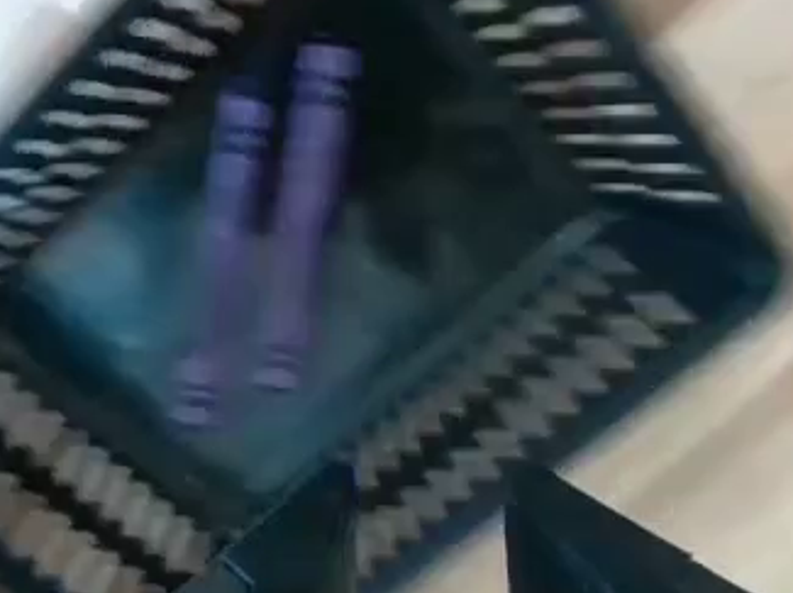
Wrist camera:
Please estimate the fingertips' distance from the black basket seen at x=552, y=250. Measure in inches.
3.7
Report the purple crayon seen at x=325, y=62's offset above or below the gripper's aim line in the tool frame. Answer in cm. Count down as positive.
-5.9
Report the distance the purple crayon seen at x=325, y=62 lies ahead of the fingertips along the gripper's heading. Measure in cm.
8.1
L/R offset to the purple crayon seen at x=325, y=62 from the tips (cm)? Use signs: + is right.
-1.9
